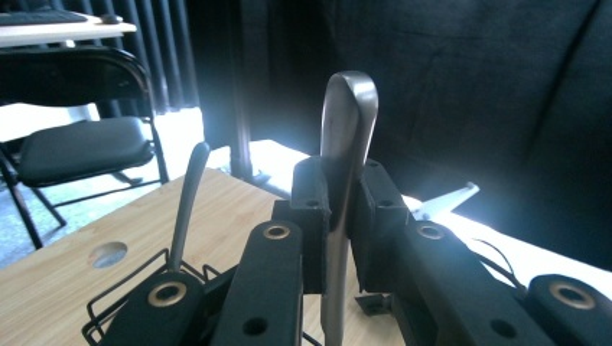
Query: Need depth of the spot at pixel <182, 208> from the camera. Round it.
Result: Around 26 centimetres
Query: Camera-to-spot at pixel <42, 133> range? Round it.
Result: Around 108 centimetres
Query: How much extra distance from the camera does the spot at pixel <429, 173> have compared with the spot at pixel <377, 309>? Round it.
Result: Around 82 centimetres
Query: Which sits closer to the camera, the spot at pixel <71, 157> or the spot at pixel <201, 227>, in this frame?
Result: The spot at pixel <201, 227>
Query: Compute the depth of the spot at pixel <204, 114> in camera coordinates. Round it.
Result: Around 143 centimetres
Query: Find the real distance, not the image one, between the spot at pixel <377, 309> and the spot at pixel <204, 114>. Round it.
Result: Around 127 centimetres
